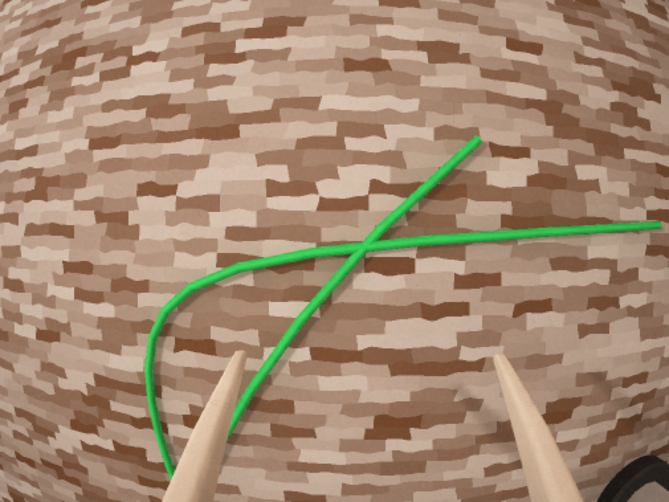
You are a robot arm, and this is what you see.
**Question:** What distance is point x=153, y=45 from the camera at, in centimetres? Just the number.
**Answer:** 23.7

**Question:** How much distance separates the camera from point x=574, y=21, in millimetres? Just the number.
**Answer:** 223

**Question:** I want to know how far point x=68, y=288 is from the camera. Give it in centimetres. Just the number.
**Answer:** 24.0

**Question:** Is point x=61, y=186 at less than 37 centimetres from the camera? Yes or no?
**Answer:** Yes

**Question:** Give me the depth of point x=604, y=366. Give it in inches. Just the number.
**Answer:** 8.8

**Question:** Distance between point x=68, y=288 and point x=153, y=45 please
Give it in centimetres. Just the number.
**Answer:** 19.9

